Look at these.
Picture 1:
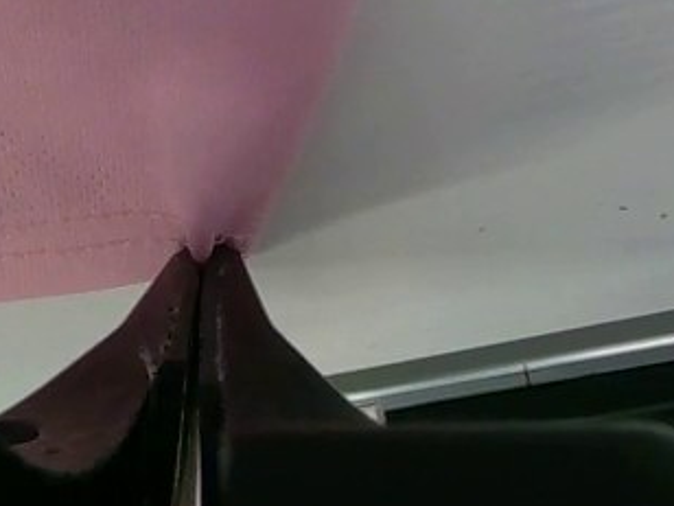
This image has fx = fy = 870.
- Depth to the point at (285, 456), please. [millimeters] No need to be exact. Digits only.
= 34
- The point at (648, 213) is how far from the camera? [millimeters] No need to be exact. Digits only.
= 151
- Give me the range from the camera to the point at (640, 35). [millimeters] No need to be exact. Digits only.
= 117
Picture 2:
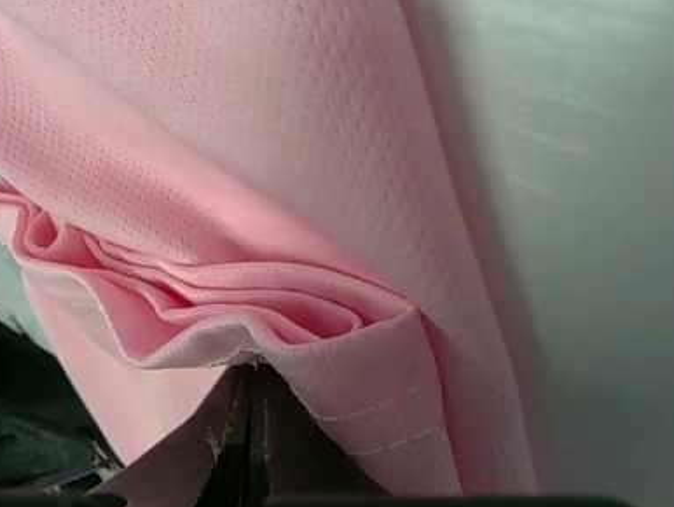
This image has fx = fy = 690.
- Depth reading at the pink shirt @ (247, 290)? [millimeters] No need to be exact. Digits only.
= 123
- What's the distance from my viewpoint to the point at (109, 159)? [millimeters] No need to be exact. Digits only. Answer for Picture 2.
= 135
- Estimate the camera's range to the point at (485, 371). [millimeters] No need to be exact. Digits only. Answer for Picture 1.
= 195
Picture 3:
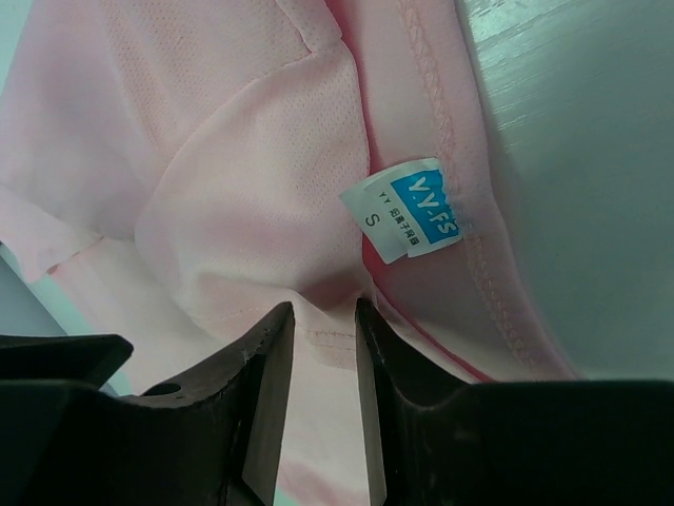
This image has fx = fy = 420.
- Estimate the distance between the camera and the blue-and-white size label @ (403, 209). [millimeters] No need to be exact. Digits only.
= 107
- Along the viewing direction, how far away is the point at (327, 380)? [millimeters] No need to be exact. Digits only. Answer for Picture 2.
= 105
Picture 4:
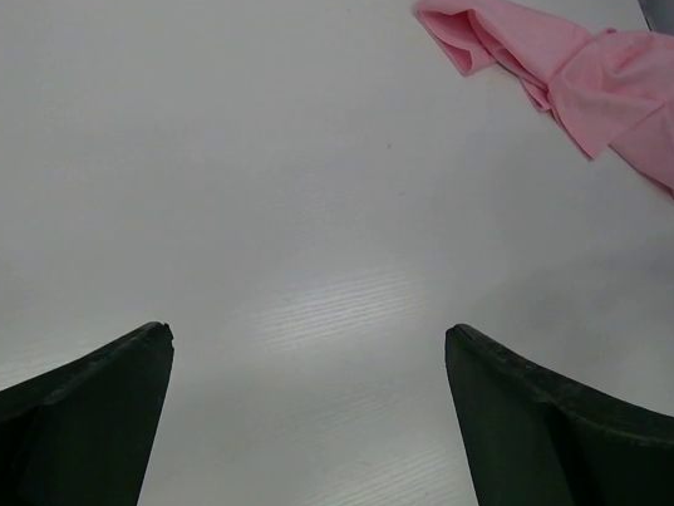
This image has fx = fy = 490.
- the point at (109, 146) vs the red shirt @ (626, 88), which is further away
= red shirt @ (626, 88)
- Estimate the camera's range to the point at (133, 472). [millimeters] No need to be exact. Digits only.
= 117
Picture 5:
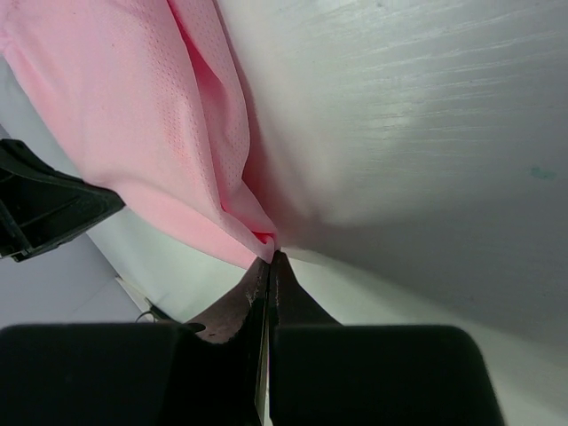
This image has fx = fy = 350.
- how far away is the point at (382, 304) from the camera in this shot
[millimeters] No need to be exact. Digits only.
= 141
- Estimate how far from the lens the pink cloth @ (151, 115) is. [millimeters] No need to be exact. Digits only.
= 133
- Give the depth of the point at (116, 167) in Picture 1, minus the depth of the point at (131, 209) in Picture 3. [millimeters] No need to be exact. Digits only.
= -78
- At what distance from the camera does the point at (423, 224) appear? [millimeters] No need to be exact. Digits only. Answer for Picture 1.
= 147
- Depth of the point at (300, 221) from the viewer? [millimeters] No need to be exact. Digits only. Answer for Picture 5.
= 143
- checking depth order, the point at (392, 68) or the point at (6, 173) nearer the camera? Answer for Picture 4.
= point at (6, 173)
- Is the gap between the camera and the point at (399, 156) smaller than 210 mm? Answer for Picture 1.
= yes
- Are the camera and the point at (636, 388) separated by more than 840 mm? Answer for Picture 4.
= no
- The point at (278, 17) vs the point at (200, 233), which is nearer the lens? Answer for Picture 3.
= point at (278, 17)
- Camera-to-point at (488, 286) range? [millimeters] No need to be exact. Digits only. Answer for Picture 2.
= 103
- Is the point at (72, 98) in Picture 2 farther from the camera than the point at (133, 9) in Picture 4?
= no
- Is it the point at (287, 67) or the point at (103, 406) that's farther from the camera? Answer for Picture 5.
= point at (287, 67)
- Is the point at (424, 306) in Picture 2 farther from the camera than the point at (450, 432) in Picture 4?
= no
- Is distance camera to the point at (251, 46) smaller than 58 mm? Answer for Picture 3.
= no
